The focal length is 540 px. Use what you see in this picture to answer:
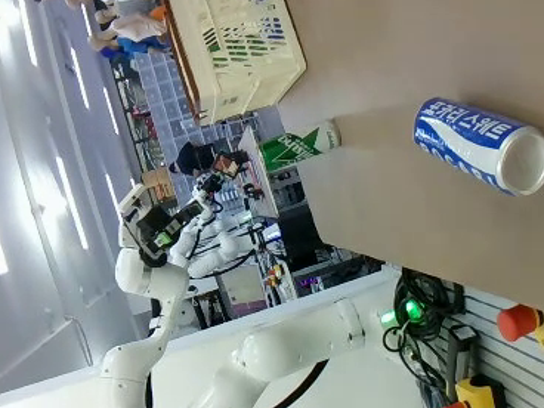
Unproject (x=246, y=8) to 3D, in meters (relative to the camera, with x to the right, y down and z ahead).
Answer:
(-0.042, -0.328, 0.859)

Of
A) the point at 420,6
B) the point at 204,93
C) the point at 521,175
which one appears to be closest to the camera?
the point at 521,175

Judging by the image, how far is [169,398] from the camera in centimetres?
147.1

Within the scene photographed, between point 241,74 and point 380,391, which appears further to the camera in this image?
point 380,391

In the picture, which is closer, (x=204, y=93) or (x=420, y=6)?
(x=420, y=6)

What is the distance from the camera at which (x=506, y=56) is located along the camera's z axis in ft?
1.28

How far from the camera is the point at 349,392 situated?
1524 millimetres

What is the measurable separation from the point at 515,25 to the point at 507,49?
25 millimetres

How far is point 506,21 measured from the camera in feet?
1.22

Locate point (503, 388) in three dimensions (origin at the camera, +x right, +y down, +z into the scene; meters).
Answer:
(0.370, 0.284, 0.764)

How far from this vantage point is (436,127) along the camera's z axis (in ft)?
1.30

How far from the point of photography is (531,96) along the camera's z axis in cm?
37.6

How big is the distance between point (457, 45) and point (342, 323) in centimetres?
68.6

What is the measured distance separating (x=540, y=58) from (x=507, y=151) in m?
0.08

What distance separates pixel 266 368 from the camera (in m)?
0.97

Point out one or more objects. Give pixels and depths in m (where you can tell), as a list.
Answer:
- blue can [484,145]: 0.348 m
- green can [299,145]

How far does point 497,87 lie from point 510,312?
248 mm

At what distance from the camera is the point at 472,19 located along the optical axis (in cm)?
42.0
